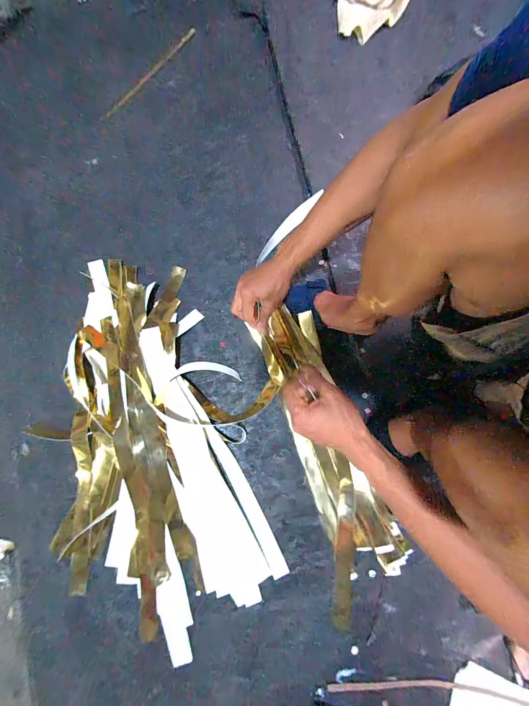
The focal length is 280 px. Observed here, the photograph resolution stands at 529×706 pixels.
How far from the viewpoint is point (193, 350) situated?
551mm

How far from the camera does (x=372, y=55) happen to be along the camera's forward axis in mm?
635

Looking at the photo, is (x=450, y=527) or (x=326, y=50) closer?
(x=450, y=527)

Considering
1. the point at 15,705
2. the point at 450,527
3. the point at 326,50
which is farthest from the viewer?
the point at 326,50

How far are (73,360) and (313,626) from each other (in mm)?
633

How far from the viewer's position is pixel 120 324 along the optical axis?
505 millimetres

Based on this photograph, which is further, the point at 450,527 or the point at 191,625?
the point at 191,625

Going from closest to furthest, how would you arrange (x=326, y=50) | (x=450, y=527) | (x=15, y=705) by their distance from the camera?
(x=450, y=527) < (x=15, y=705) < (x=326, y=50)

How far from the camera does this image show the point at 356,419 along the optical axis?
352 mm

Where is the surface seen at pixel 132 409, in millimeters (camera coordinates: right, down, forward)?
(-227, 96, 479)

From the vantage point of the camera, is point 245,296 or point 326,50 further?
point 326,50

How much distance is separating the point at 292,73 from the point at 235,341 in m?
0.571

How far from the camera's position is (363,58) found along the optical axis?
24.81 inches

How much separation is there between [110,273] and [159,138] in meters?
0.271

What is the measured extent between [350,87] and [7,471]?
1076 mm

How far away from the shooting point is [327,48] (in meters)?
0.594

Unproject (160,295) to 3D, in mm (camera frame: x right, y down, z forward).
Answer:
(-207, -115, 556)

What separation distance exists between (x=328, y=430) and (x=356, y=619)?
40.5 centimetres

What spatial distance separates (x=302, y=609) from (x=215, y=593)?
15.7cm

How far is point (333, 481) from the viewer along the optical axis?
519mm

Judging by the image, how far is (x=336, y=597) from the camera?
498 mm

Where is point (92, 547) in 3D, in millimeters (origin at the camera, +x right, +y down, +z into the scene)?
(-295, 334, 479)

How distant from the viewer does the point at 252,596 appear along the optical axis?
486mm
